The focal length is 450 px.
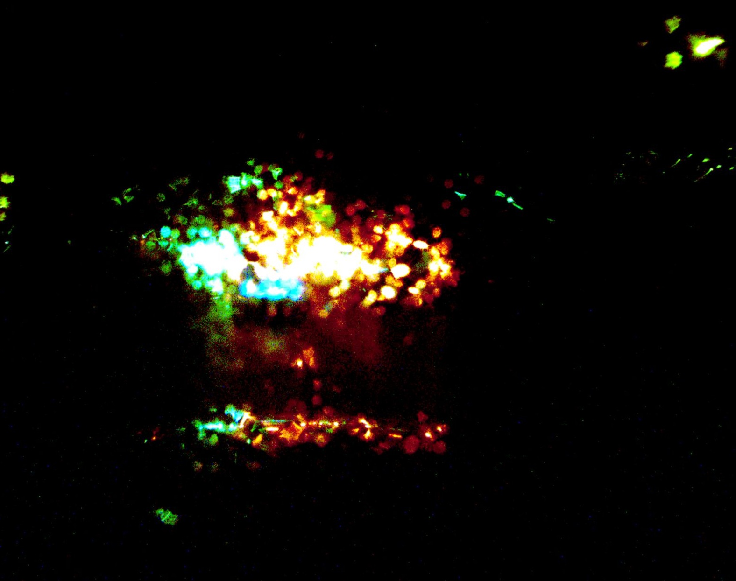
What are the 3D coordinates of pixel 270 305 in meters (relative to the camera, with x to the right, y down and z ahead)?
(-2.06, 0.33, 9.48)

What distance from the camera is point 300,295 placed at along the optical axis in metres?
9.67

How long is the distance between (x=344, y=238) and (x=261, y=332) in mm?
48332

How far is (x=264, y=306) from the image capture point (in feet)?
31.4

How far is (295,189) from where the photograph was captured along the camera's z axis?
54.0 metres

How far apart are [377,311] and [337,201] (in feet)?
150

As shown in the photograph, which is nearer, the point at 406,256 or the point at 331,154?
the point at 406,256

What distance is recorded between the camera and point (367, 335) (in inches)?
302

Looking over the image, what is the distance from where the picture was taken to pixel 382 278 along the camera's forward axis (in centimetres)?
1106

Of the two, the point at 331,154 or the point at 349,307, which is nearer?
the point at 349,307

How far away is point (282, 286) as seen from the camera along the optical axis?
9581mm

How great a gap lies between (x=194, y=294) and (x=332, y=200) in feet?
141

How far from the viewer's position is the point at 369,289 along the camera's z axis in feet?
36.3

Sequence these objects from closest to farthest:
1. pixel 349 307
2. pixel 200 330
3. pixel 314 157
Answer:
pixel 200 330 → pixel 349 307 → pixel 314 157

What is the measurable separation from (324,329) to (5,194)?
90.1ft

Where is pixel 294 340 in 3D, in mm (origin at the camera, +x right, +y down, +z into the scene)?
(-1533, 1062, 9605)

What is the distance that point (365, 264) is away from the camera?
36.2 ft

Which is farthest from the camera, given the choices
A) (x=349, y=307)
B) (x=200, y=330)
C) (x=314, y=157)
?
(x=314, y=157)

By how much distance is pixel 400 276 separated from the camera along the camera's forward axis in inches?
438

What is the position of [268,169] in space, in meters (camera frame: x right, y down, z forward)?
(-6.26, -7.62, 27.92)

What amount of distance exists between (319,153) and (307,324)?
47108mm

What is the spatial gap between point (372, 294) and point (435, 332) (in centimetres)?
321

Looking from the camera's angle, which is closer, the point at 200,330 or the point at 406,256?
the point at 200,330
